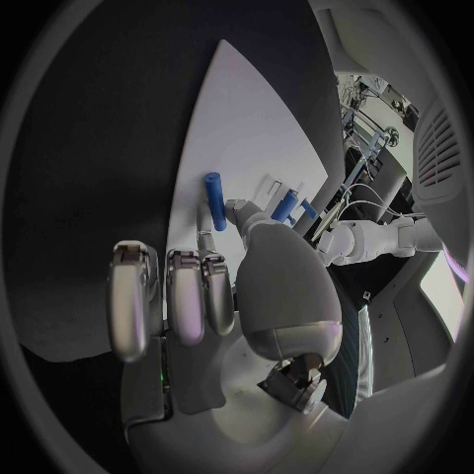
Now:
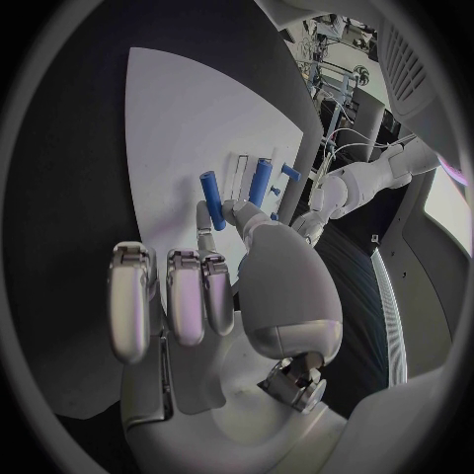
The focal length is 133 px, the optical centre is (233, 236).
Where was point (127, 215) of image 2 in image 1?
[165, 193]
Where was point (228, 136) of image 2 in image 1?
[270, 159]
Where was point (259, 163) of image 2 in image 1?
[288, 193]
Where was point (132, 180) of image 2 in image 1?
[183, 163]
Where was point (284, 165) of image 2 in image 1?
[305, 200]
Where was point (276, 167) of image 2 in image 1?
[299, 200]
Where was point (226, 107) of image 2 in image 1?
[277, 133]
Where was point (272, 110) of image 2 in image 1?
[309, 148]
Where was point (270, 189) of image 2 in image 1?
[287, 216]
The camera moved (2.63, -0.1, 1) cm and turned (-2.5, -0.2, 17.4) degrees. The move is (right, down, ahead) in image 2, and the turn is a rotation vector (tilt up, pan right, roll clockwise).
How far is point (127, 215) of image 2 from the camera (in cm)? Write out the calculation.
Match in image 1: (165, 193)
Lens distortion: too large to triangulate
Estimated depth ≈ 9.3 cm
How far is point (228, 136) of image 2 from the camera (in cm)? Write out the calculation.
Match in image 1: (270, 159)
Lens distortion: too large to triangulate
Estimated depth ≈ 13.7 cm
